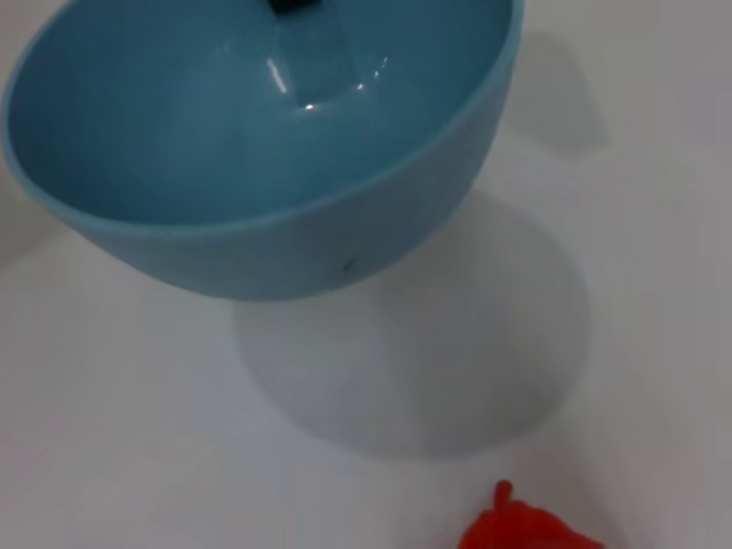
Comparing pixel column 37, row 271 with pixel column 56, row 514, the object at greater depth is pixel column 37, row 271.
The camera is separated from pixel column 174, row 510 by 24.6 centimetres.
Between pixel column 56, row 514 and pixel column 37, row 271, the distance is 11.1 centimetres.
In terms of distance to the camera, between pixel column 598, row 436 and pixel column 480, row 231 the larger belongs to pixel column 480, row 231.
